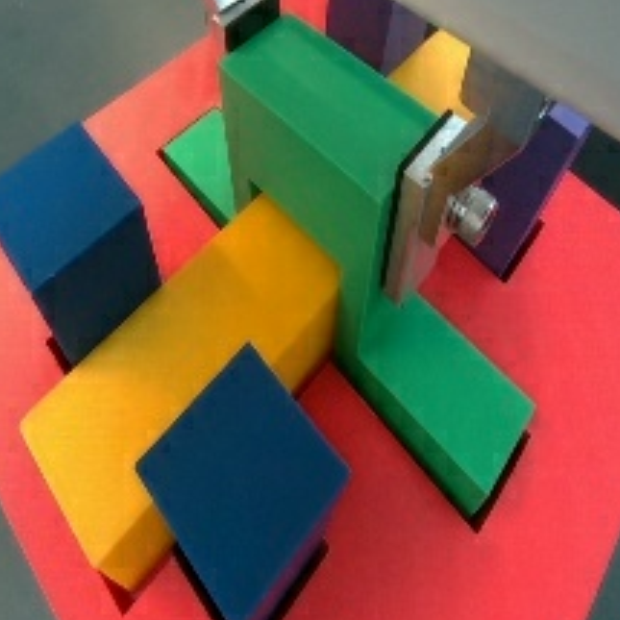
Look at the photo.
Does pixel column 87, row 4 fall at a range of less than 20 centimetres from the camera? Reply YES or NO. NO
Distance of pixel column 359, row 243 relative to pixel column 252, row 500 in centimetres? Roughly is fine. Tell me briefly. I'd say 6 centimetres.
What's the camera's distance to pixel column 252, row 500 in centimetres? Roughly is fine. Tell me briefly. The camera is 9 centimetres from pixel column 252, row 500.
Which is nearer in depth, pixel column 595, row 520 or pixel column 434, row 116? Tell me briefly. Pixel column 434, row 116.
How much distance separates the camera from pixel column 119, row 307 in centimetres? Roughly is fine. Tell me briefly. Around 13 centimetres.
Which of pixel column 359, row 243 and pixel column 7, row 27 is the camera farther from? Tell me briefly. Pixel column 7, row 27 is the farther one.
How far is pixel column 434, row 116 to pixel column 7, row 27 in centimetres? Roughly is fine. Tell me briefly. 31 centimetres
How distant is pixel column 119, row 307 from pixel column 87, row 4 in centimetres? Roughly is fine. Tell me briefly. About 26 centimetres apart.
